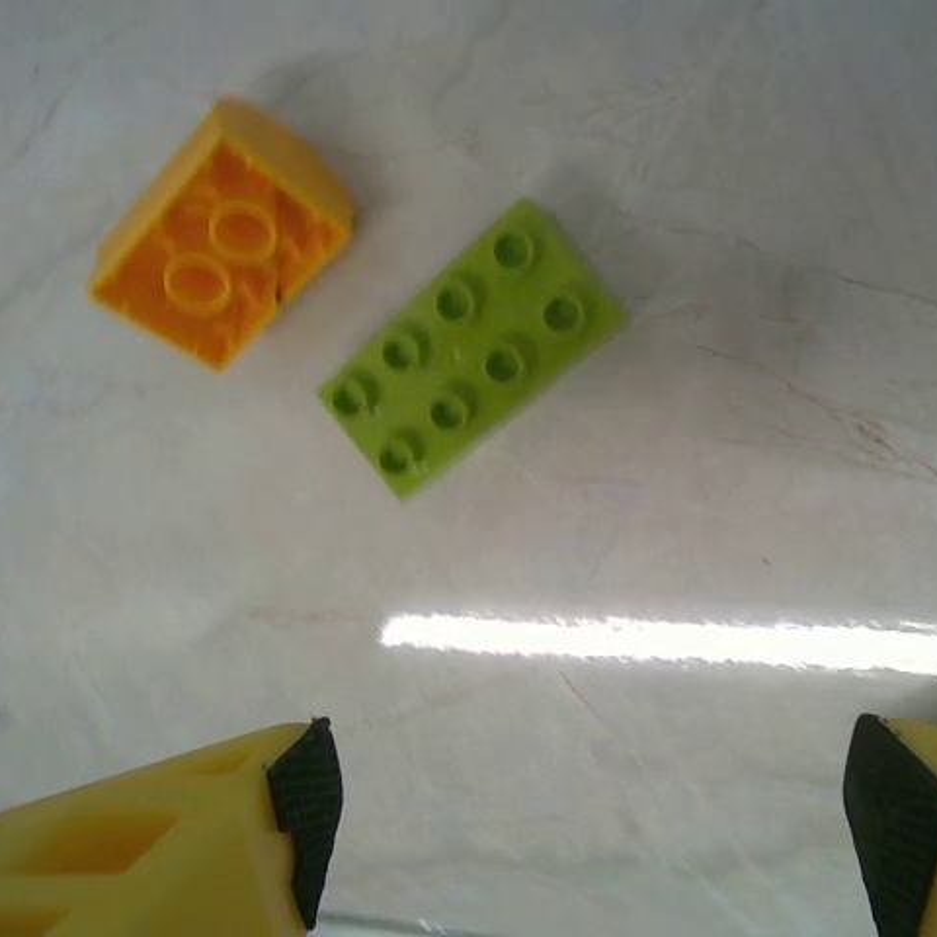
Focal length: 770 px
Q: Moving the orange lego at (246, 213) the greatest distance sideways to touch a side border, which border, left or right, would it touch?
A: right
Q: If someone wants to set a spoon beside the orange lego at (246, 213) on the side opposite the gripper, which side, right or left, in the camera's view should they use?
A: left
